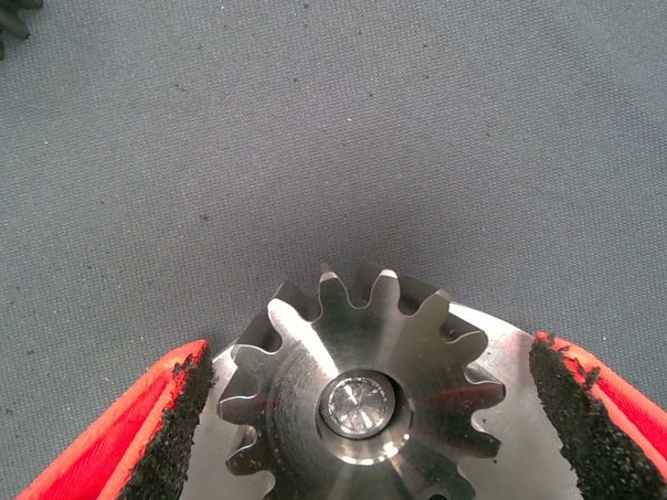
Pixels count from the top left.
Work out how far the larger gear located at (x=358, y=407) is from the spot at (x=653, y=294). 9.0 cm.
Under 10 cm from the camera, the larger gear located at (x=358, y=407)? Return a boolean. True
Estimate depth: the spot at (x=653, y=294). 11.2 cm.
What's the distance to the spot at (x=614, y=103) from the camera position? 11.0 cm.
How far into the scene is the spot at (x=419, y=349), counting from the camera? 7.5 cm.
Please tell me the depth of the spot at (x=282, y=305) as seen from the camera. 7.4 cm.
